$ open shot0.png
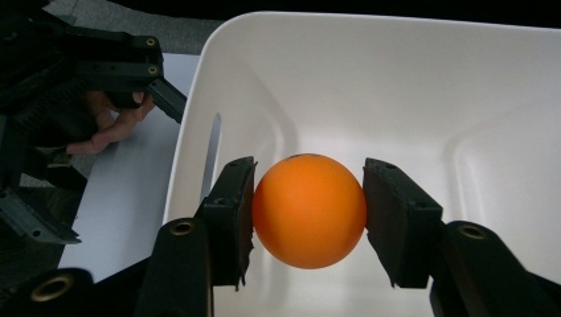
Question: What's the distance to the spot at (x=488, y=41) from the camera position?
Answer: 18.6 centimetres

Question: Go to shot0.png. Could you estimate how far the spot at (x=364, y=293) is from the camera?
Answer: 24.8 centimetres

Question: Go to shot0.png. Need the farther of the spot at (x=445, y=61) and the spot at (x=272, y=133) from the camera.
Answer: the spot at (x=272, y=133)

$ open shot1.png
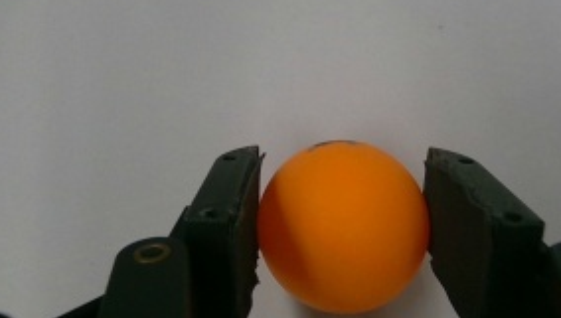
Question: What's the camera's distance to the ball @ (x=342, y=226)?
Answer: 7.2 centimetres

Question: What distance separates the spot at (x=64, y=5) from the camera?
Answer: 16.2 centimetres

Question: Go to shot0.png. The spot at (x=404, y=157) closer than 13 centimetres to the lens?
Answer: nope

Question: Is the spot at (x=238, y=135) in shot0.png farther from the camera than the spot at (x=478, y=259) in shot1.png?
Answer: yep

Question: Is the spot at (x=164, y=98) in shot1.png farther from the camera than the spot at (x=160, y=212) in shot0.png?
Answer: nope

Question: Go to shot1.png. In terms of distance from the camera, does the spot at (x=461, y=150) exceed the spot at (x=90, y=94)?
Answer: nope

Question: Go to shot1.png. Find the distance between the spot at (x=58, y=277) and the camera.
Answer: 13.4 centimetres

